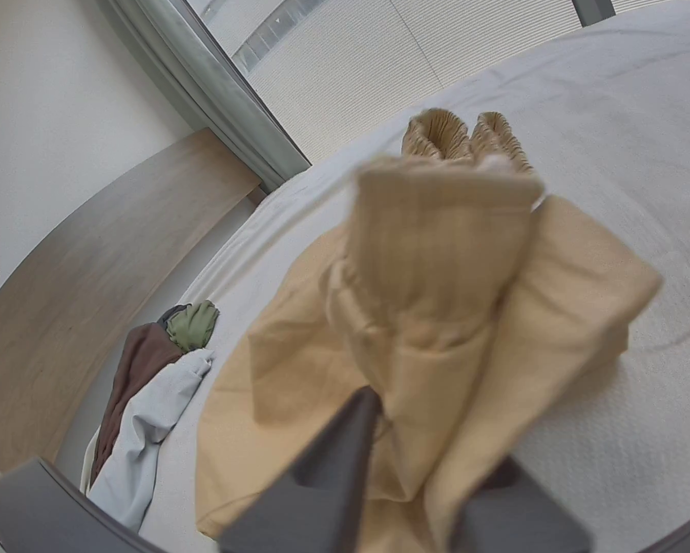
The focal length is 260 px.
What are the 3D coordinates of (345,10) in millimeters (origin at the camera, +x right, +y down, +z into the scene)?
(-55, -1002, 734)

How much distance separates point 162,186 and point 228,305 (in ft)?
2.65

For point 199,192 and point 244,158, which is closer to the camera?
point 199,192

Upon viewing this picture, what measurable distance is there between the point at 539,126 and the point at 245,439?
335mm

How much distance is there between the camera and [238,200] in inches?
46.20

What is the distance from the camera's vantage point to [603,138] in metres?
0.12

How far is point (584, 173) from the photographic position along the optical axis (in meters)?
0.12

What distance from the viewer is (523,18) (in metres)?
0.53

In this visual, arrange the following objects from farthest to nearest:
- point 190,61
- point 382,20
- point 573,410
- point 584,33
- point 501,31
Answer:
point 190,61
point 382,20
point 501,31
point 584,33
point 573,410

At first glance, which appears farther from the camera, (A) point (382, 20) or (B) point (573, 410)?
(A) point (382, 20)

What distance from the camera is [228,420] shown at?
0.13 metres

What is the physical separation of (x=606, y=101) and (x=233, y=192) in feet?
4.24

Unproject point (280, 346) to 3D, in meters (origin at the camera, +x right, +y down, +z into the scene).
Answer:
(-0.028, 0.030, 0.114)

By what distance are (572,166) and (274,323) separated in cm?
21.2

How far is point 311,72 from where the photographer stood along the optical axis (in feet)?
3.10

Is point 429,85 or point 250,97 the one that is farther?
point 250,97

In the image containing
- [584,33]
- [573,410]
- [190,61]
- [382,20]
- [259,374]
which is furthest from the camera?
[190,61]

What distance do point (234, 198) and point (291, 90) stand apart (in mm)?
544

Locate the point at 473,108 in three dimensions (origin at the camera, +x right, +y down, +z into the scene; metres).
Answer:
(0.208, -0.284, 0.359)

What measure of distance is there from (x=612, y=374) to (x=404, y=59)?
112.3 cm

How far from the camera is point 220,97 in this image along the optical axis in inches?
38.07

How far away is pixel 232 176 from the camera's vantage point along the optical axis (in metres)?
1.18

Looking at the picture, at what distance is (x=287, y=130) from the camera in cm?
116.4
